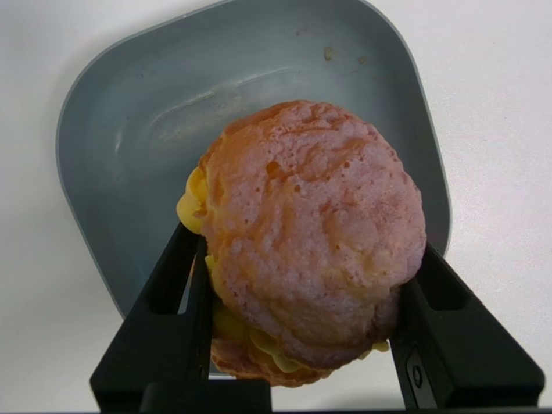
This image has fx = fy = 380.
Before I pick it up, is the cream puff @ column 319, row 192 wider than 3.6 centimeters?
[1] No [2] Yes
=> [2] Yes
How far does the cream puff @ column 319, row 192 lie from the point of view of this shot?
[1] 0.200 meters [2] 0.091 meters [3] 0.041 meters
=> [2] 0.091 meters
